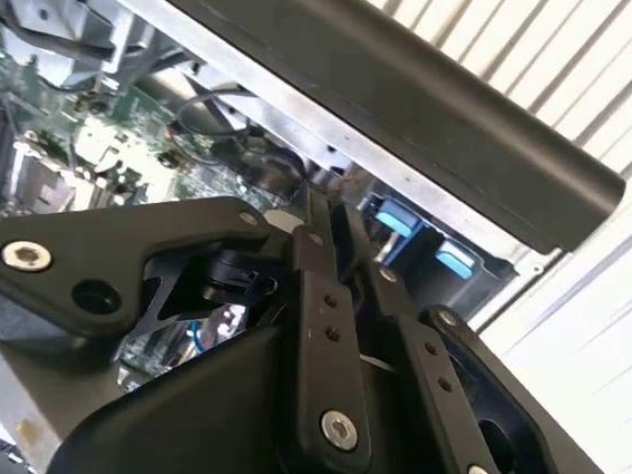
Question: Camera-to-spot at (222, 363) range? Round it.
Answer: ~0.08m.

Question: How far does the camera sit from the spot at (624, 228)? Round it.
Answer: ~0.31m.

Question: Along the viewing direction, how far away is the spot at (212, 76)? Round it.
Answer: ~0.25m.

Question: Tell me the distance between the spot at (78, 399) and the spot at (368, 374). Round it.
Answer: ~0.05m.

